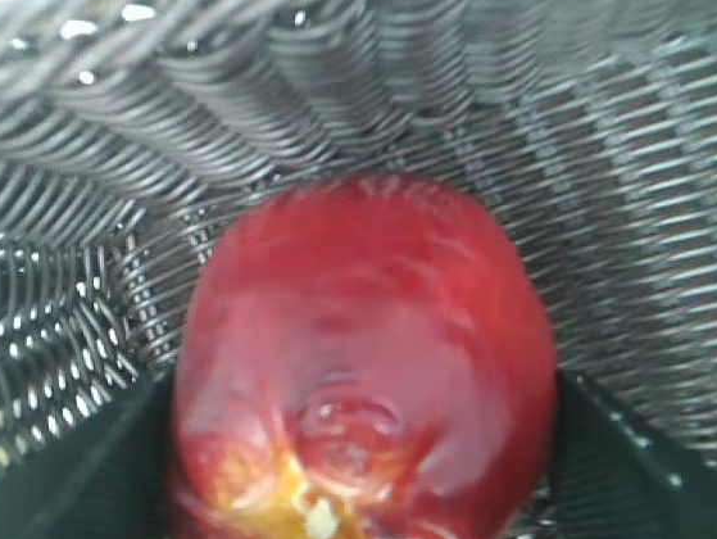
Camera distance of the spot at pixel [57, 447]?
0.090 m.
what depth is the spot at pixel [87, 520] at
0.081 m.
What is the depth value of the spot at pixel [4, 502]?
0.076 m.
Work out how far the spot at pixel [49, 494] is from the spot at pixel [181, 440].
0.022 m.
what is distance of the spot at pixel [698, 487] to the camera
0.081 m.
From the camera's point of view, which is nearer: the spot at pixel [49, 494] or the spot at pixel [548, 407]?
The spot at pixel [49, 494].
